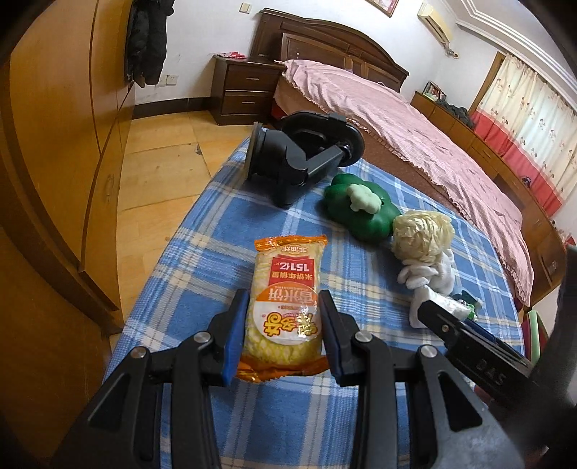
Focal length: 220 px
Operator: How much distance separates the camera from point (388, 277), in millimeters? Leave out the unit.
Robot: 197
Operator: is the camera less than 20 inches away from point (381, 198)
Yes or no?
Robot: Yes.
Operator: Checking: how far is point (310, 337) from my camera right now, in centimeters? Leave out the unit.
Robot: 9.5
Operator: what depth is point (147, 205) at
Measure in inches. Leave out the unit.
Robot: 32.7
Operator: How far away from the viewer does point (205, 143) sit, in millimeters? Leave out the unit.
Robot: 1233
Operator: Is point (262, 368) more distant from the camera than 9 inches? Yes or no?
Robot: No.
